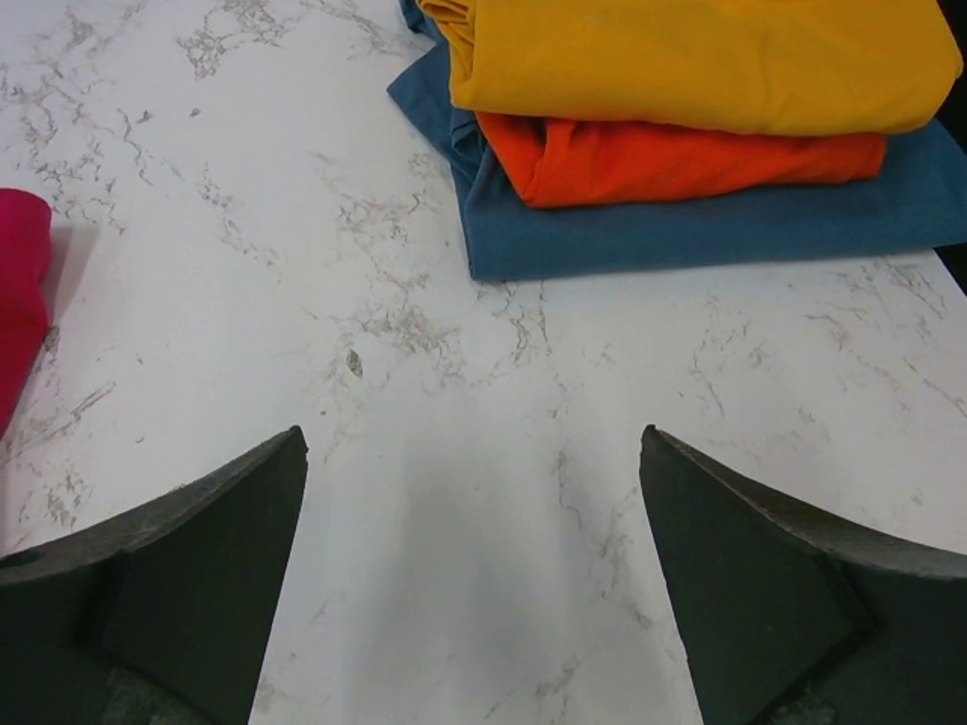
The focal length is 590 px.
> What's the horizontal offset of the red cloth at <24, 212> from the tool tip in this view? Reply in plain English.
Best guess: 18.9cm to the left.
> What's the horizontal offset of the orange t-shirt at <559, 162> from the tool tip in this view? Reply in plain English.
Best guess: 3.4cm to the right.
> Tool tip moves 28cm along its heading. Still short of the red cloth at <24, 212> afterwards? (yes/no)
No
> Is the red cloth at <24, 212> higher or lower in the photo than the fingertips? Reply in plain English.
In the photo, the red cloth at <24, 212> appears higher than the fingertips.
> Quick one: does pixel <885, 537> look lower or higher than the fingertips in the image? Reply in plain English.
Pixel <885, 537> is lower in the image.
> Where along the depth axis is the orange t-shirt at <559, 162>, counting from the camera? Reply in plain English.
It's about 23.4cm away.
